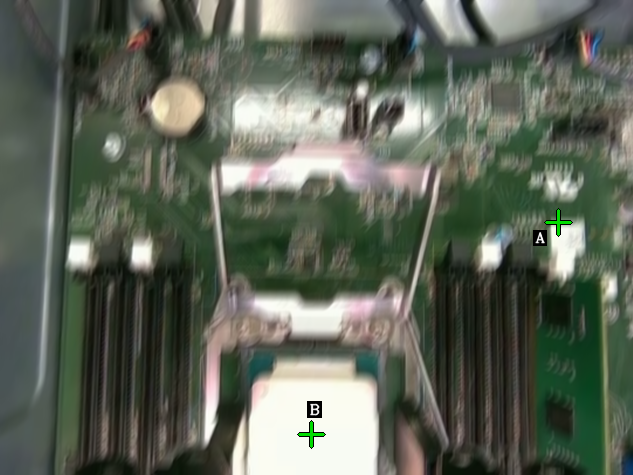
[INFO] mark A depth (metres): 0.18
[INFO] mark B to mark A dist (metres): 0.12
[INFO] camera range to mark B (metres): 0.15
